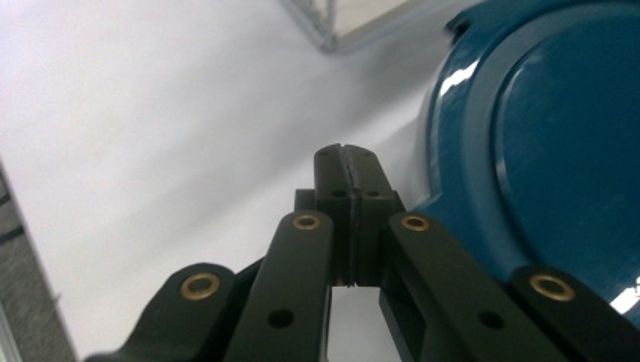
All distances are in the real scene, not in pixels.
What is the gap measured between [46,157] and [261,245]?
0.404ft

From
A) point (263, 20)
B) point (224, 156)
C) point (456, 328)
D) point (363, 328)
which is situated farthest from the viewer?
point (263, 20)

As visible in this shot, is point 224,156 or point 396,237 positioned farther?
point 224,156

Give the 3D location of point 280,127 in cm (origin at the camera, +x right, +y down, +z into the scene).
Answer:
(-2.1, -2.8, 17.1)

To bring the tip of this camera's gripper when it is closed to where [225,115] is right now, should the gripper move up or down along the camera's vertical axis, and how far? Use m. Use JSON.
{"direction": "up", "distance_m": 0.030}

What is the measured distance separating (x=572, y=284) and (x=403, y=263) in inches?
1.24

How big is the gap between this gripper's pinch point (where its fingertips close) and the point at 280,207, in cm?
5.9

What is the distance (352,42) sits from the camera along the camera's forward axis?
0.610 ft

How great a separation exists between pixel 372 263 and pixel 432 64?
140 mm

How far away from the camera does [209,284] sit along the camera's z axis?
0.202 feet

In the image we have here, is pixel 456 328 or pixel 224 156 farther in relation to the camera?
pixel 224 156

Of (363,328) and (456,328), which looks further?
(363,328)

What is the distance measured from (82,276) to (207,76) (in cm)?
11.7

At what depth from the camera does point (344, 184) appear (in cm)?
9.4

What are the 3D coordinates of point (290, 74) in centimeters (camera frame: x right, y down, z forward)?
(-1.6, -5.9, 18.0)

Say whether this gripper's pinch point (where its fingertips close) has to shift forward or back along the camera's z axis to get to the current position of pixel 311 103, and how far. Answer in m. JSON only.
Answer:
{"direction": "forward", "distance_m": 0.067}

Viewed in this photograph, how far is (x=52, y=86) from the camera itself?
180 millimetres

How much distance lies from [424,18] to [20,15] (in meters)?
0.236

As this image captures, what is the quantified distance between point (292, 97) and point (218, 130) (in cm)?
4.3

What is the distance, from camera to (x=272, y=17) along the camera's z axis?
19.1 centimetres

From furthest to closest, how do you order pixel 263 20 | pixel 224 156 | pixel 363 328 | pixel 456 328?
pixel 263 20 > pixel 224 156 > pixel 363 328 > pixel 456 328

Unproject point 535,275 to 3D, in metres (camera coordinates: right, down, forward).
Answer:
(0.042, 0.018, 0.064)

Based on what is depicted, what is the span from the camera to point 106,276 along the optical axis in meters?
0.151

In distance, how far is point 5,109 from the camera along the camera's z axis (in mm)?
176

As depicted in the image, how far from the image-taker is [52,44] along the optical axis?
18.7 cm

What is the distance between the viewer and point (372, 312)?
146 mm

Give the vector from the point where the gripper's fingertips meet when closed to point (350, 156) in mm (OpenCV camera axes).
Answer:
(6, -4, 10)
